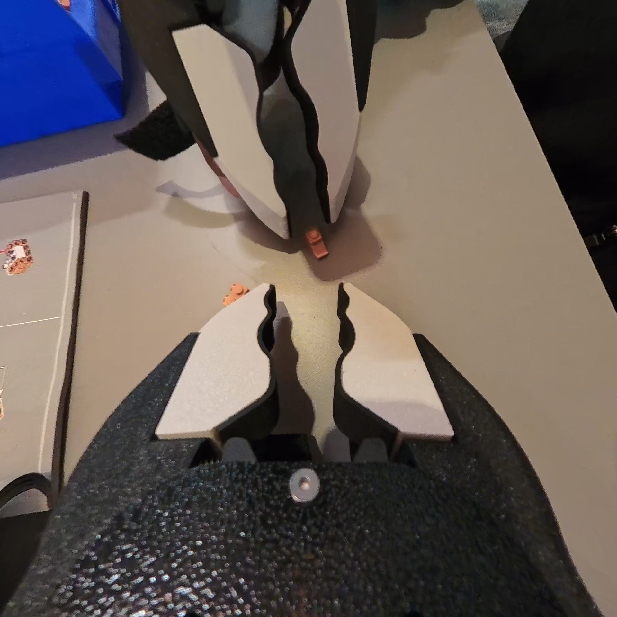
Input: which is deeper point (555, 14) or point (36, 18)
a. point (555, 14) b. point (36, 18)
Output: a
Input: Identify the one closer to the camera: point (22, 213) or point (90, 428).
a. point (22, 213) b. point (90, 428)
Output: b
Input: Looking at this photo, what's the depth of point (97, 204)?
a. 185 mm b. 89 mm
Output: a
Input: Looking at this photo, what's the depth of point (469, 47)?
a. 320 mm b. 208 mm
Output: b
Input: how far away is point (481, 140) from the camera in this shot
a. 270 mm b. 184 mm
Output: b
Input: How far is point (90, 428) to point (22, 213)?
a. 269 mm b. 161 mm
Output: b
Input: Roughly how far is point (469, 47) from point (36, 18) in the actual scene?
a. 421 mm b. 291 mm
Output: b
